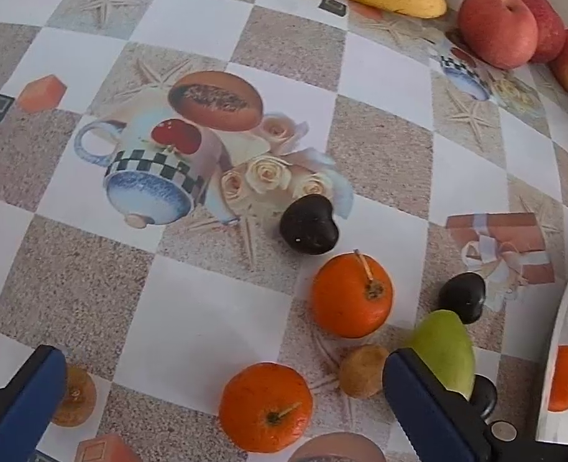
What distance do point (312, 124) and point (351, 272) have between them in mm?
94

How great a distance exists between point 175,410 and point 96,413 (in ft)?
0.116

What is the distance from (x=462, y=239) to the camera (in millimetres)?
207

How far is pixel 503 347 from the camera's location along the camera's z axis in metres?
0.193

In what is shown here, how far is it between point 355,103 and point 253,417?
0.179 m

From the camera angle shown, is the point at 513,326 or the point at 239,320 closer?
the point at 239,320

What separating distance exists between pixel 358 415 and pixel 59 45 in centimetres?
27.2

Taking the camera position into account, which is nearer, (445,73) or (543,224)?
(543,224)

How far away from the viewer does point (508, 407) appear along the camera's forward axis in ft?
0.598

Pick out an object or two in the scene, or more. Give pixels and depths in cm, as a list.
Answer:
- orange (265,406): 12.9 cm
- green pear-shaped fruit (446,349): 14.9 cm
- small brown fruit (363,370): 15.0 cm

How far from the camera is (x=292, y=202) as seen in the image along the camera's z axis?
0.191 m

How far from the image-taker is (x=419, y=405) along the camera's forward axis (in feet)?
0.291

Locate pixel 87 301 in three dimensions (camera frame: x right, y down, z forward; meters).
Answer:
(-0.087, 0.032, 0.152)

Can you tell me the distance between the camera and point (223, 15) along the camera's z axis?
22.4 cm

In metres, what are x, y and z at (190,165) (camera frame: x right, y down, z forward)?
(-0.046, -0.033, 0.184)

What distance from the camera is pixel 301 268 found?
0.181 metres

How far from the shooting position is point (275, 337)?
0.167m

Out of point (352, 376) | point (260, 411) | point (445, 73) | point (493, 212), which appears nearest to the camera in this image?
point (260, 411)
